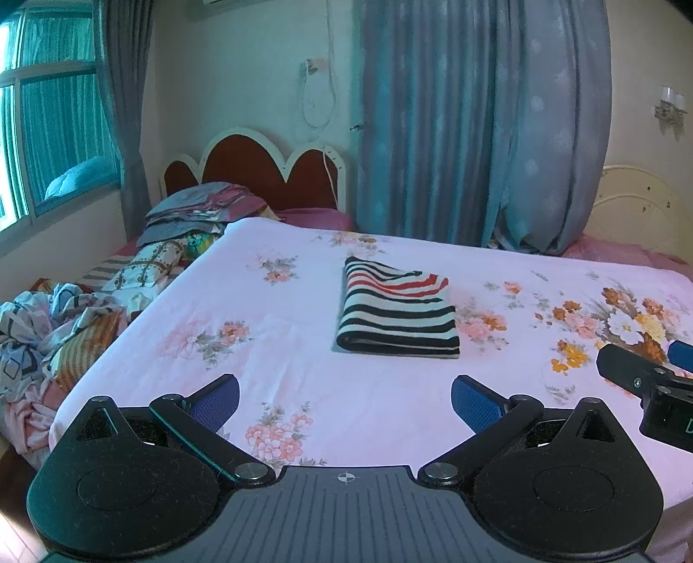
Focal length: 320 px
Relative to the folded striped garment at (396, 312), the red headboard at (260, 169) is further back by 1.37 metres.
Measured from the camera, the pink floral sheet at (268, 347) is 0.56 metres away.
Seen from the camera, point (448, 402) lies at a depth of 0.46 metres.
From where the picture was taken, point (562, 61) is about 1.15 metres away.
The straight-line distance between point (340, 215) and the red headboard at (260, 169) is 0.63 metres.
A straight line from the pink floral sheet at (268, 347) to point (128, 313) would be 0.87 metres long.
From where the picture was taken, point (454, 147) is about 1.69 metres away.
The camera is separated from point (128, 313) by 1.05 metres.
